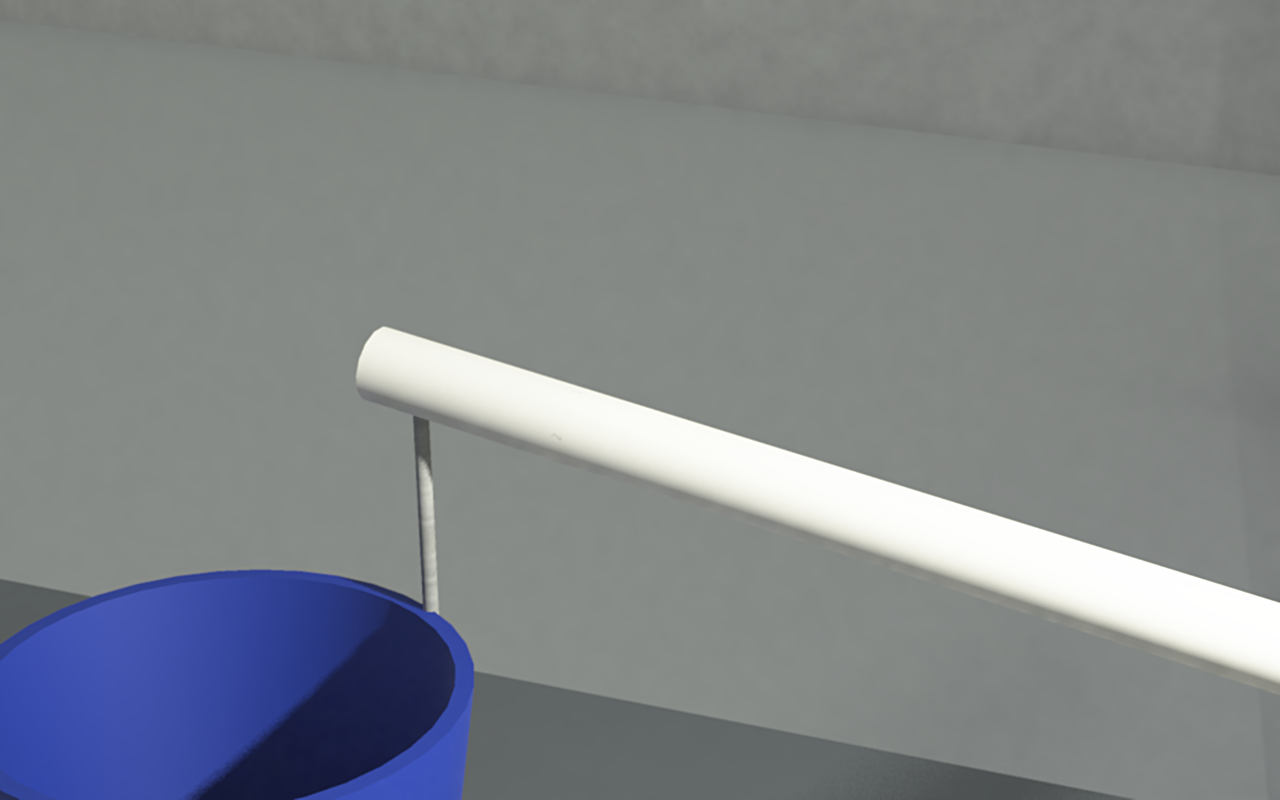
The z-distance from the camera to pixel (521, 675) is 2419 mm.
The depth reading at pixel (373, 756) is 442 mm.
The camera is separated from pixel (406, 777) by 383 mm.
